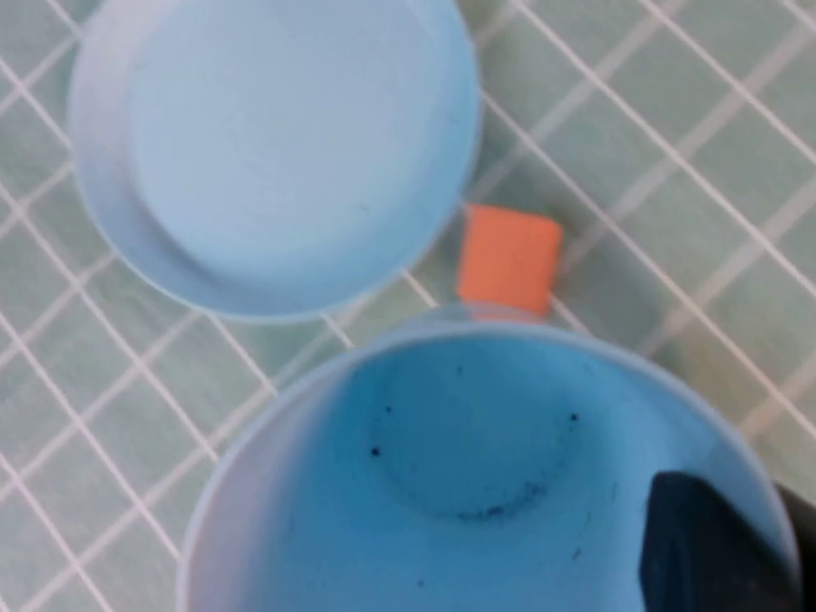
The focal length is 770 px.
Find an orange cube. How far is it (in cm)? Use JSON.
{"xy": [510, 258], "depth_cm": 32.2}
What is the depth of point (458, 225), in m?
0.36
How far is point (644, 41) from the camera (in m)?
0.36
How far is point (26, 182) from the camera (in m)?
0.40
